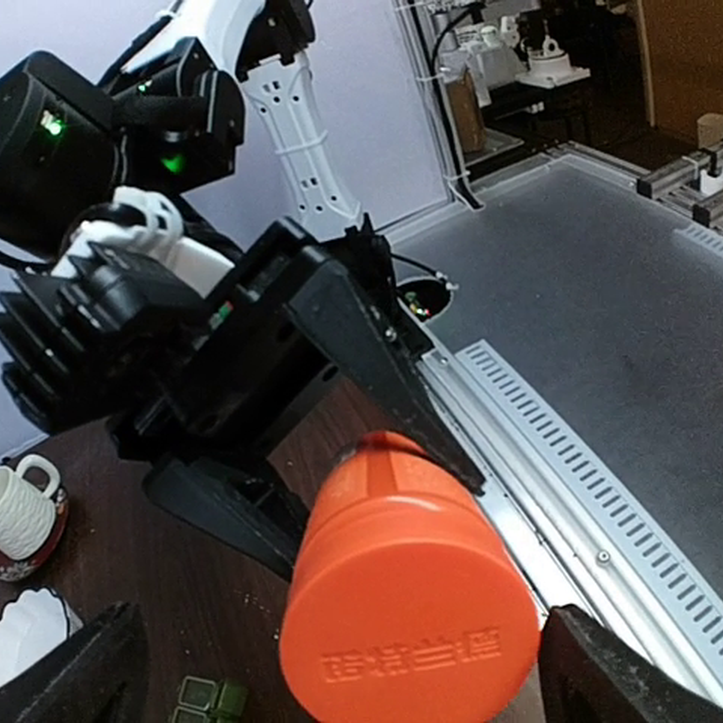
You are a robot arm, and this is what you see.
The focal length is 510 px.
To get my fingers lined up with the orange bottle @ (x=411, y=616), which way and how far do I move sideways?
Something like 1.2 centimeters right.
